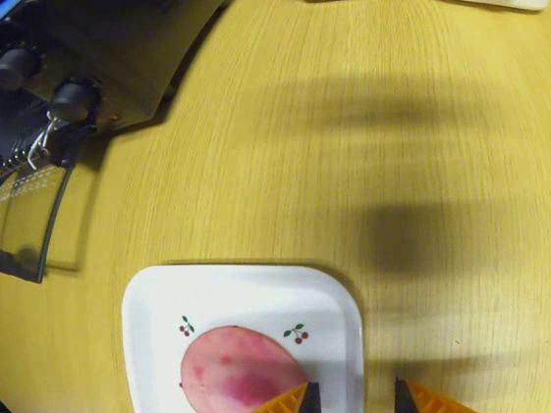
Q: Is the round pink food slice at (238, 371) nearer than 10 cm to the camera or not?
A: no
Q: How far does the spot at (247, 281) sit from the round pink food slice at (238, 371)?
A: I'd say 6.4 cm.
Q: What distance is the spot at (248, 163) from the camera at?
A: It's roughly 20.7 cm from the lens.
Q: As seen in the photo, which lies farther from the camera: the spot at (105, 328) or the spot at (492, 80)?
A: The spot at (105, 328), by depth.
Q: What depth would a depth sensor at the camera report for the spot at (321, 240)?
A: Estimated at 17.5 cm.
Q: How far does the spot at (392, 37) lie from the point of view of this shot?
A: Close to 20.4 cm.
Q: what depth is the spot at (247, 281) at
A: It's 18.1 cm away.
